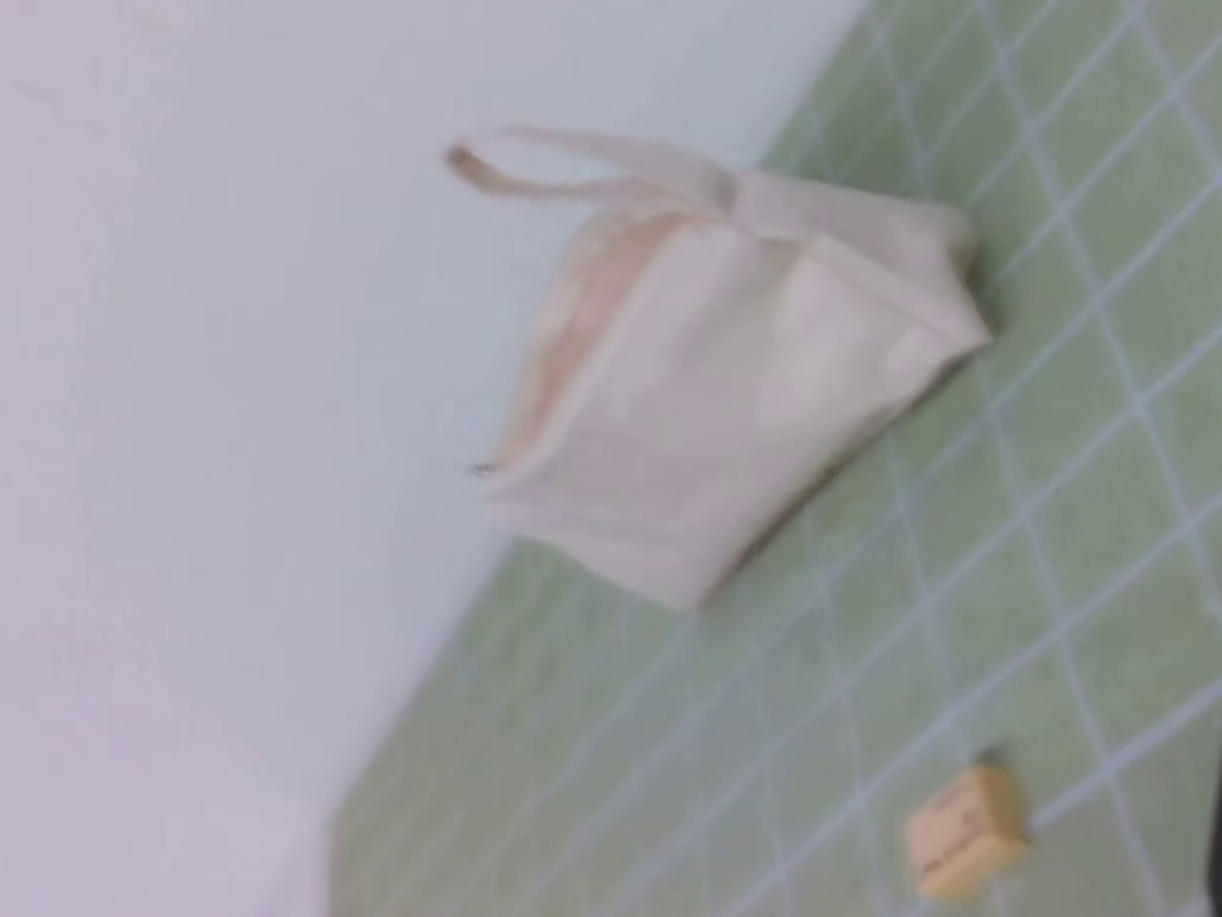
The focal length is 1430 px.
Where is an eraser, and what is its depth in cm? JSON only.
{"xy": [962, 832], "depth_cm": 38.0}
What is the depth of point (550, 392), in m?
0.508
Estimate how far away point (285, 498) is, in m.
0.746
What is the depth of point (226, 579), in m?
0.782
